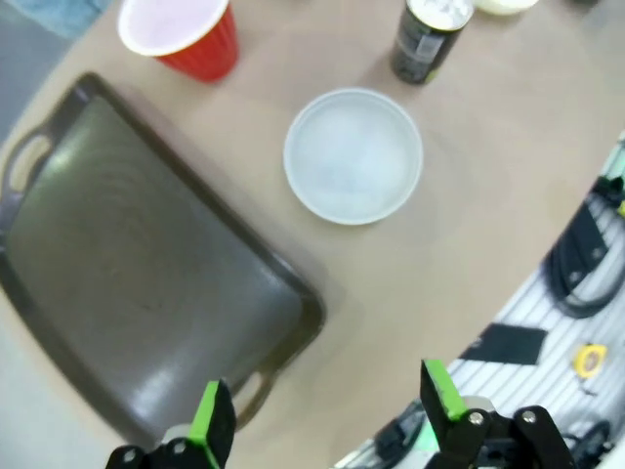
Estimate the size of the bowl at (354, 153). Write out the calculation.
Real span ~ 12.8 cm
Opposite edges: (304, 107), (402, 206)
Span in the image = sqrt((402 - 304)**2 + (206 - 107)**2) = 139 px
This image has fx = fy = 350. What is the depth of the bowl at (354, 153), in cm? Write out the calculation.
Distance = focal length * real span / span in the image = 350 * 12.8 / 139 = 32.2 cm
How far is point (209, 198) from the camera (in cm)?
31.8
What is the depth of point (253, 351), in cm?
32.6
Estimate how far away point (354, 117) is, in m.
0.321
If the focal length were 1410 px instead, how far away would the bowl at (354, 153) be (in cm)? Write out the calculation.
Distance = focal length * real span / span in the image = 1410 * 12.8 / 139 = 129.8 cm
